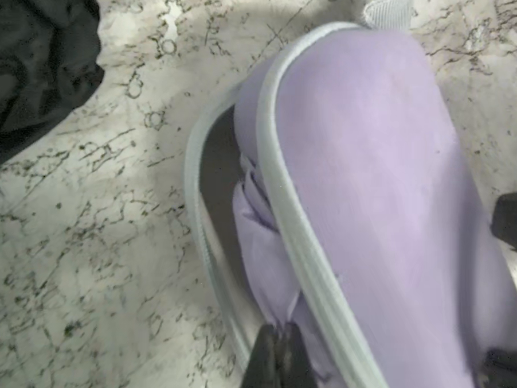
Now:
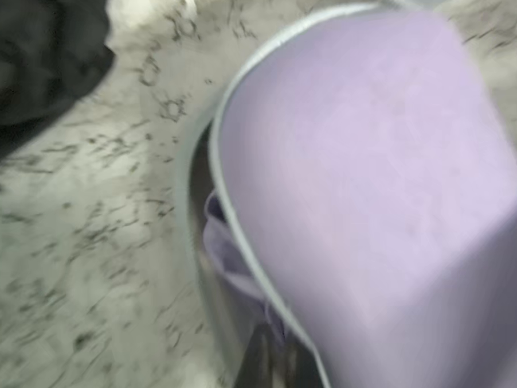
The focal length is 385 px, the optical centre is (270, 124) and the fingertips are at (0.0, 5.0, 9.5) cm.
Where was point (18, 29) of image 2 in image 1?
[22, 47]
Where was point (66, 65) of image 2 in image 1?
[62, 78]
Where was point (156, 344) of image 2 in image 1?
[140, 331]
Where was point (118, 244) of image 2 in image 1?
[105, 240]
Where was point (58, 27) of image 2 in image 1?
[55, 46]
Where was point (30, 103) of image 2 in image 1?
[29, 112]
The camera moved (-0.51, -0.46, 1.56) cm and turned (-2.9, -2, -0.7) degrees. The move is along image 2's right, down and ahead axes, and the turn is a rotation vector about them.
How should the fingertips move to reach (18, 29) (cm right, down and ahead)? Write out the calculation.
Match in image 1: (22, 47)
Lens distortion: small
Corrected for the turn = (22, 47) rotated by (2.9, 2, 0.7) degrees = (39, 25)
Disparity in x = 39 − 18 = 21 px
Pixels from centre = 39 − 270 = -231 px
Depth = (focal length × move right − pixels from centre × move ahead) / disparity = (385 × (-0.51) − (-231) × 1.56) / 21 = (-196.35 − (-360.36)) / 21 = 164.01 / 21 = 7.8 cm
Right of the camera = (x − centre x) × depth / focal length = (18 − 270) × 7.8 / 385 = -5.1 cm
Down from the camera = (y − centre y) × depth / focal length = (29 − 124) × 7.8 / 385 = -1.9 cm
From the fingertips = (right, down, depth) − fingertips = (-5.1, -1.9, 7.8) − (0.0, 5.0, 9.5) = (-5.1, -6.9, -1.7) cm
Would closing now pinch that exact spot? no
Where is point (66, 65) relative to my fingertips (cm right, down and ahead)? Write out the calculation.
Match in image 1: (62, 78)
Lens distortion: small
Corrected for the turn = (62, 78) rotated by (2.9, 2, 0.7) degrees = (78, 57)
Disparity in x = 78 − 66 = 12 px
Pixels from centre = 78 − 270 = -192 px
Depth = (focal length × move right − pixels from centre × move ahead) / disparity = (385 × (-0.51) − (-192) × 1.56) / 12 = (-196.35 − (-299.52)) / 12 = 103.17 / 12 = 8.6 cm
Right of the camera = (x − centre x) × depth / focal length = (66 − 270) × 8.6 / 385 = -4.6 cm
Down from the camera = (y − centre y) × depth / focal length = (65 − 124) × 8.6 / 385 = -1.3 cm
From the fingertips = (right, down, depth) − fingertips = (-4.6, -1.3, 8.6) − (0.0, 5.0, 9.5) = (-4.6, -6.3, -0.9) cm
Would closing now pinch that exact spot? no
